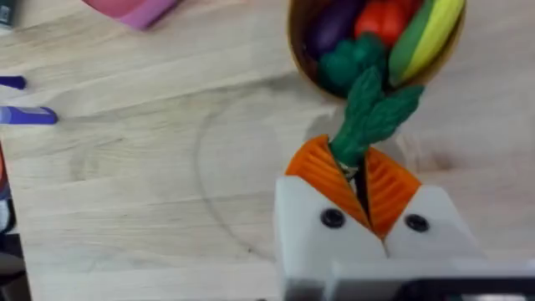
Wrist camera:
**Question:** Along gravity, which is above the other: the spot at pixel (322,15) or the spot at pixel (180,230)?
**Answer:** the spot at pixel (322,15)

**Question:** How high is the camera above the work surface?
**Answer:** approx. 380 millimeters

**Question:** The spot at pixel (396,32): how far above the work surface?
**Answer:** approx. 104 millimeters

